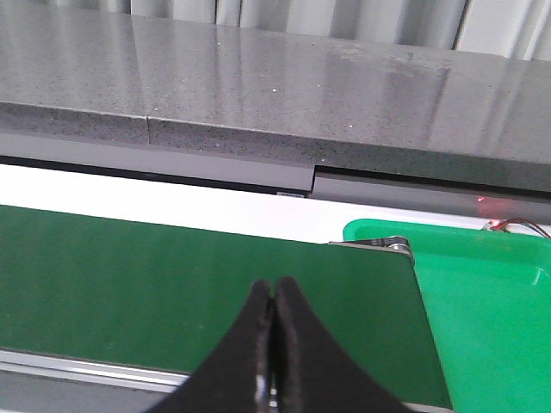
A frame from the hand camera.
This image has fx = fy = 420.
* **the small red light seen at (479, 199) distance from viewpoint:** 58.3 cm.
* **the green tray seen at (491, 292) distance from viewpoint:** 46.1 cm.
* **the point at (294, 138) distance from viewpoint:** 54.2 cm.
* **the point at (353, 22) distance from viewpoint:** 105.7 cm.
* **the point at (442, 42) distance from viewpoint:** 106.7 cm.
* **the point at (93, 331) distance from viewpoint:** 29.2 cm.
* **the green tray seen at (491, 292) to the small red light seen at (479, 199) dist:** 16.5 cm.
